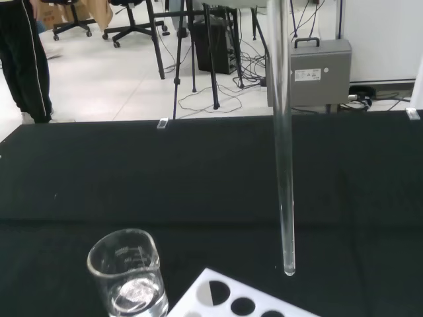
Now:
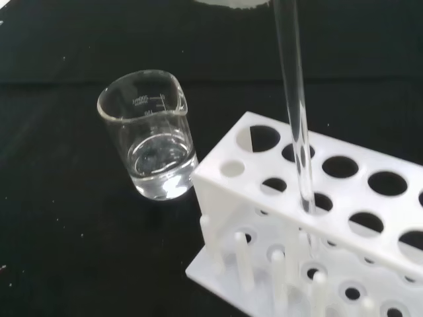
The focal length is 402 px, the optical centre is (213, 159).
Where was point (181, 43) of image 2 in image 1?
[158, 184]
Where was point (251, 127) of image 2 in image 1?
[210, 281]
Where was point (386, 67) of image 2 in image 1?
[323, 213]
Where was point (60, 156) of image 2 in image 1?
[47, 293]
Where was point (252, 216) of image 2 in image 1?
out of view
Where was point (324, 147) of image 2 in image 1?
[262, 302]
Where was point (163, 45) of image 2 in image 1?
[143, 185]
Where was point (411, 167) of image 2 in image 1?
out of view
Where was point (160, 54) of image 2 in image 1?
[140, 193]
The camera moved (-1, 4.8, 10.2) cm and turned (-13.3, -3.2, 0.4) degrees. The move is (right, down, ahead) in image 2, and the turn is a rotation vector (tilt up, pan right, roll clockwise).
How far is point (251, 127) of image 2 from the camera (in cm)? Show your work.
In image 1: (210, 281)
Lens distortion: small
Without the rotation = (210, 281) rotated by (13.3, 3.2, -0.4) degrees = (233, 184)
Disparity in y = 184 − 127 = 57 px
Pixels from centre = 184 − 159 = 25 px
Depth = (focal length × move down − pixels from centre × move ahead) ÷ disparity = (402 × 4.8 − 25 × 10.2) ÷ 57 = (1929.6 − 255) ÷ 57 = 1674.6 ÷ 57 = 29.4 cm
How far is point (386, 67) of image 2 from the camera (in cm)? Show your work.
In image 1: (323, 213)
Lens distortion: small
Without the rotation = (323, 213) rotated by (13.3, 3.2, -0.4) degrees = (347, 118)
Disparity in y = 118 − 67 = 51 px
Pixels from centre = 118 − 159 = -41 px
Depth = (focal length × move down − pixels from centre × move ahead) ÷ disparity = (402 × 4.8 − (-41) × 10.2) ÷ 51 = (1929.6 − (-418.2)) ÷ 51 = 2347.8 ÷ 51 = 46.0 cm
